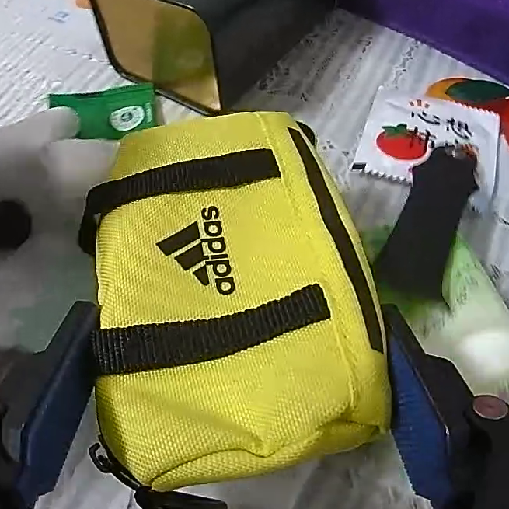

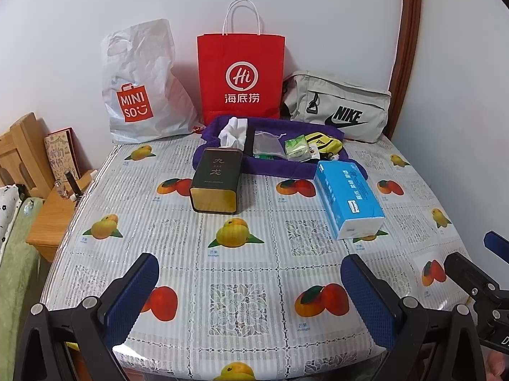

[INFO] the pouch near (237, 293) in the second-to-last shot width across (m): 0.065
